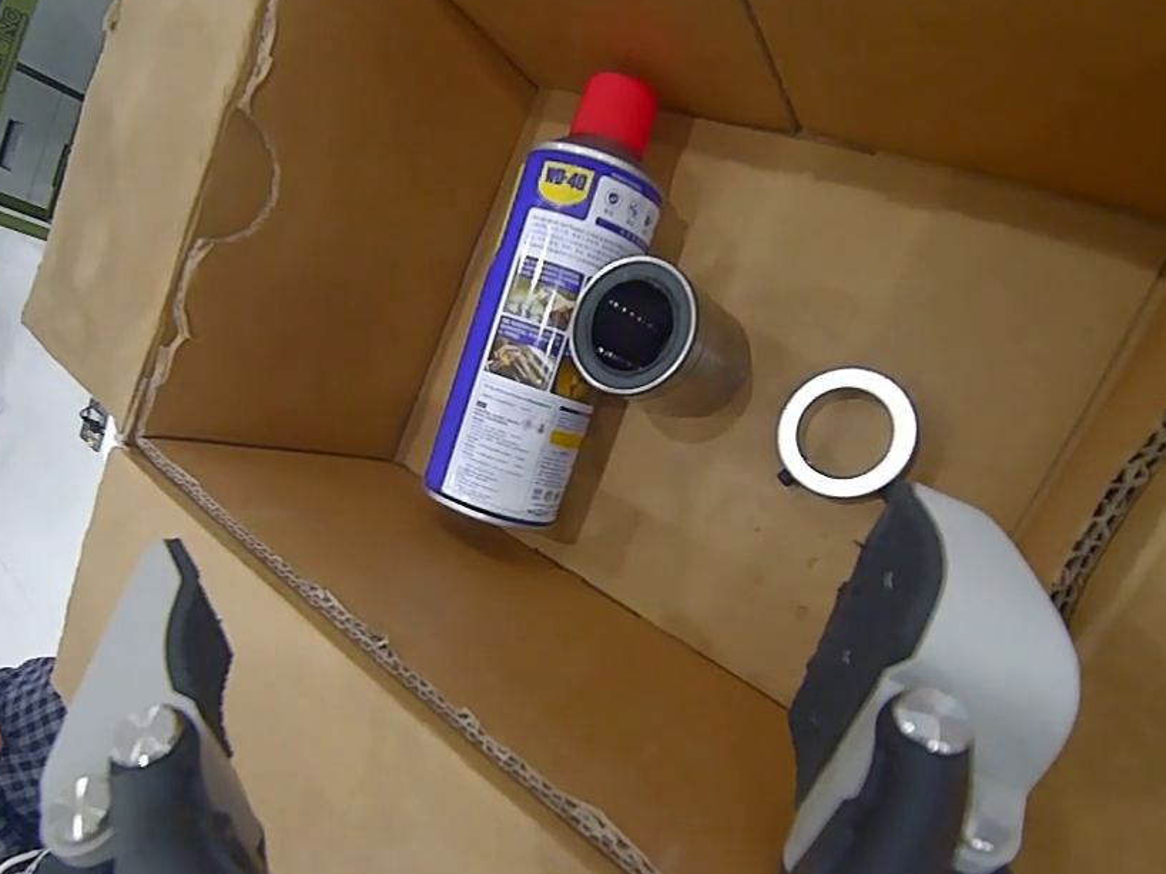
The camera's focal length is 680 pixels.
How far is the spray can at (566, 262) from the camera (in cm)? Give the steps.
Real span: about 19.5 cm
Endpoints: (479, 517), (629, 78)
Span in pixels = sqrt((629 - 479)^2 + (517 - 78)^2) = 464 px
Distance = focal length * real span / span in pixels = 680 * 19.5 / 464 = 28.6 cm
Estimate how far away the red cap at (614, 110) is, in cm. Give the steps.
Real span: about 3.1 cm
Endpoints: (582, 98), (651, 124)
Span in pixels = sqrt((651 - 582)^2 + (124 - 98)^2) = 74 px
Distance = focal length * real span / span in pixels = 680 * 3.1 / 74 = 28.5 cm
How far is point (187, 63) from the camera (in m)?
0.259
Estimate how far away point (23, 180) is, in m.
1.414
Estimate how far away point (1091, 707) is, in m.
0.111
